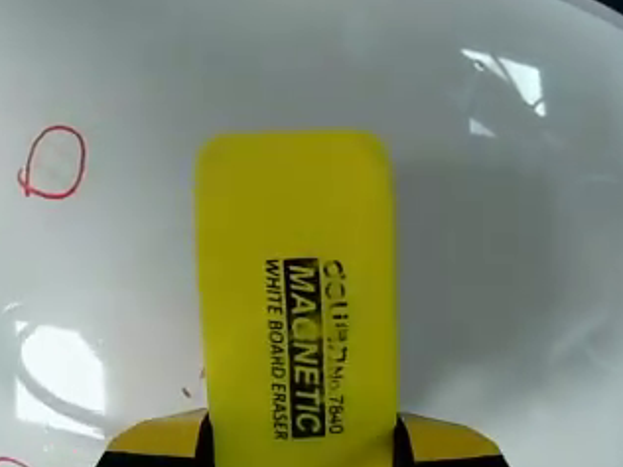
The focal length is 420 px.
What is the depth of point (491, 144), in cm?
16.9
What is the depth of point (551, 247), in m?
0.167
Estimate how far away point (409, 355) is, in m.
0.157
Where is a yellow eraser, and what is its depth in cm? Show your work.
Pixel: (296, 207)
Edges: (203, 335), (394, 331)
Size in the image = sqrt((394 - 203)^2 + (335 - 331)^2) = 191 px
Physical size ≈ 4.4 cm
Depth = focal length * physical size / size in the image = 420 * 4.4 / 191 = 9.7 cm
